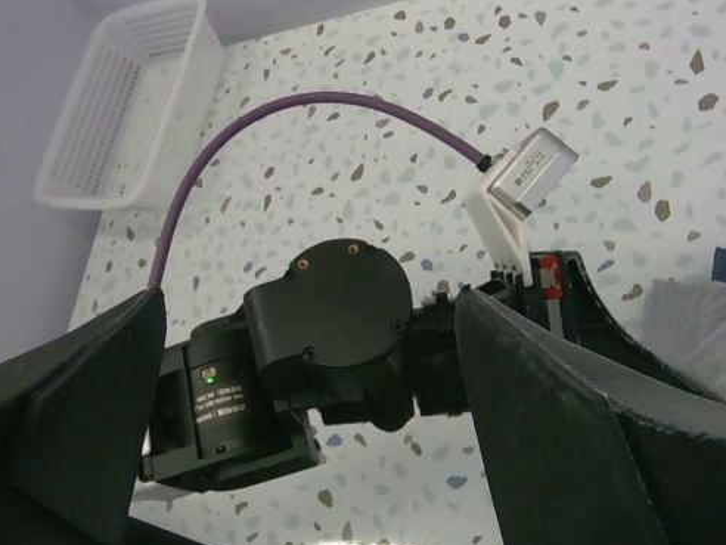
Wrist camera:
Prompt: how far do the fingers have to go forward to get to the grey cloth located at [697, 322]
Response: That'd be 6 inches.

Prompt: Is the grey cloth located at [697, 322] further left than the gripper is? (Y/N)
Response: N

